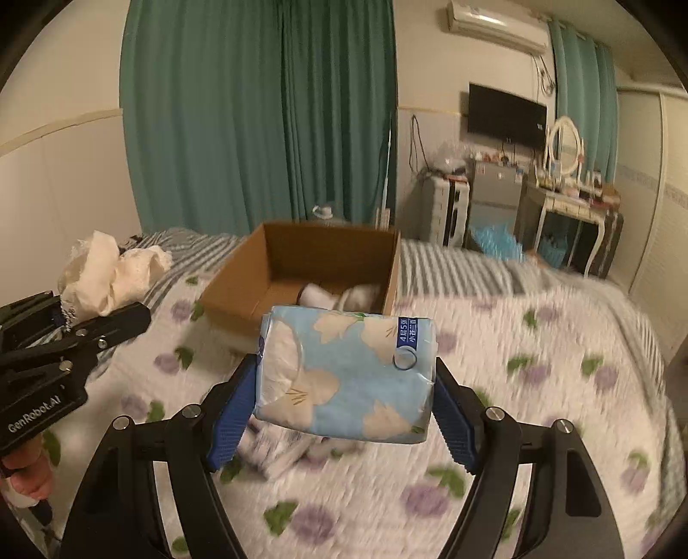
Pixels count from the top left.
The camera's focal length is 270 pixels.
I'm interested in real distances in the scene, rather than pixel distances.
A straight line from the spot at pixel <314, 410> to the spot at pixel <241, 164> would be 1.6 m long.
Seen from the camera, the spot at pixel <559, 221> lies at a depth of 1.7 m.
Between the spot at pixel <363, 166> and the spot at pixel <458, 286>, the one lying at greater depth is the spot at pixel <363, 166>.
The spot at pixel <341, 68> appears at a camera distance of 1.6 m.
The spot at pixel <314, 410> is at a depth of 0.1 m.
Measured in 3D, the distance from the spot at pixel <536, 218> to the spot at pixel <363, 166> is 1.5 m.
